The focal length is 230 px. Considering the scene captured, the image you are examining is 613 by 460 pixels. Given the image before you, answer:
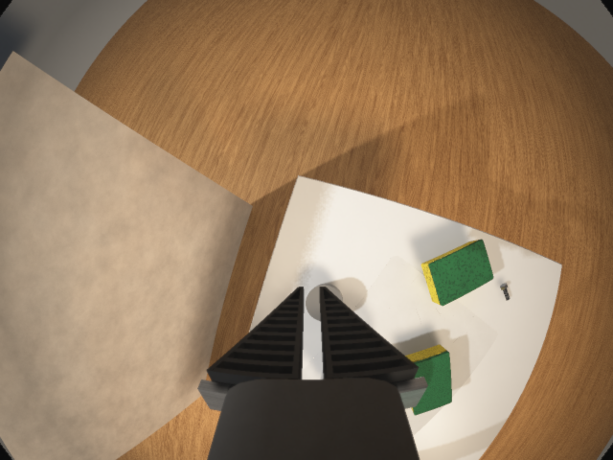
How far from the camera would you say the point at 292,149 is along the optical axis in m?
1.01

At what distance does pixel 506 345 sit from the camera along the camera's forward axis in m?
0.25

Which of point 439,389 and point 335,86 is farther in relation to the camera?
point 335,86

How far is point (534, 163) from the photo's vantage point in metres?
0.80

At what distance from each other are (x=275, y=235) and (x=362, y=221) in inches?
26.81

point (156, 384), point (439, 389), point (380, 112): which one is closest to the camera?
point (439, 389)

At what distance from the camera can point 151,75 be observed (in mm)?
1337

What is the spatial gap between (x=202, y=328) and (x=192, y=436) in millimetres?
897

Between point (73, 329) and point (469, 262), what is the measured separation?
0.71 metres

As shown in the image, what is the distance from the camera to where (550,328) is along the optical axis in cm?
66.3

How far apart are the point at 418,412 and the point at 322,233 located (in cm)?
30.3

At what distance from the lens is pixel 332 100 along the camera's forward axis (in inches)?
39.94

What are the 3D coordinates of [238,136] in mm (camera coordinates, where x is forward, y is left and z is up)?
(1067, 344, 469)

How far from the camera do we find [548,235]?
739mm

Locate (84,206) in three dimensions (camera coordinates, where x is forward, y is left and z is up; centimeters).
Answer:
(28.1, 40.0, 4.2)

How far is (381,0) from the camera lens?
3.607 ft

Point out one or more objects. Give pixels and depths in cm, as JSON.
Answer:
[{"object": "bolt", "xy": [505, 290], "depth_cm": 25.6}, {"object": "cylinder", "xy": [314, 299], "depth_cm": 28.7}, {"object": "sponge", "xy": [457, 272], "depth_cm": 25.2}]
